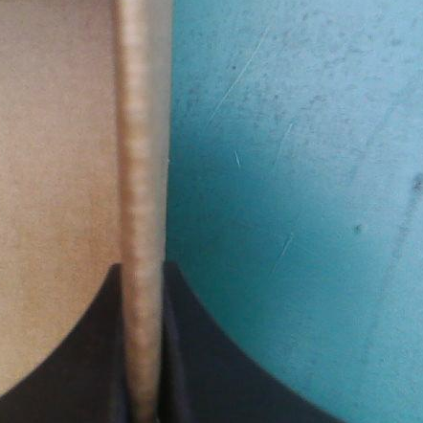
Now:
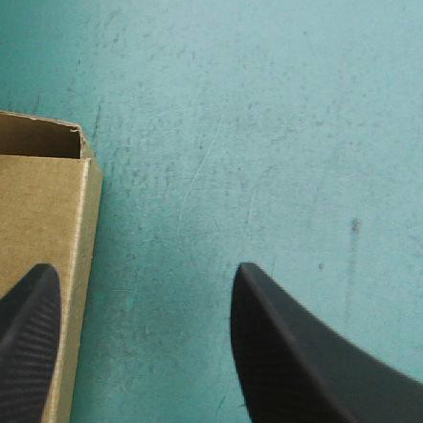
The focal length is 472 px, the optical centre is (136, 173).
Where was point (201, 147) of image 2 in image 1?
[234, 67]
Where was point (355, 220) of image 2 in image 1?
[420, 176]
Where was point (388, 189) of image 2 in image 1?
out of view
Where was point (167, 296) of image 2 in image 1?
[169, 230]
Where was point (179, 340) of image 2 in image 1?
hidden
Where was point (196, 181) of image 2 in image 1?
[221, 107]
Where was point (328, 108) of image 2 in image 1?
[415, 23]
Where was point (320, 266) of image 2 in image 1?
[358, 228]
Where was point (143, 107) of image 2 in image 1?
[174, 15]
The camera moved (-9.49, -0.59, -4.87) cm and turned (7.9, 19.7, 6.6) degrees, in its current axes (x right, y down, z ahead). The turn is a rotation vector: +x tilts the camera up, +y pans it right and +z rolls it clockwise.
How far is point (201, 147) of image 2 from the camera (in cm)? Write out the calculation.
Same point in image 1: (234, 67)
Lens distortion: small
Corrected for the turn = (234, 67) rotated by (-7.9, -19.7, -6.6) degrees = (61, 134)
Parallax in x = 61 - 201 = -140 px
Pixels from centre = 61 - 136 = -75 px
Depth = (focal length · move right - pixels from centre · move ahead) / parallax = (472 · (-9.49) - (-75) · (-4.87)) / (-140) = (-4479.28 - 365.25) / (-140) = -4844.53 / (-140) = 34.6 cm
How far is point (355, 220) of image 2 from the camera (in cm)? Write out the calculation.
Same point in image 1: (420, 176)
Lens distortion: too large to triangulate
Depth ≈ 33.3 cm
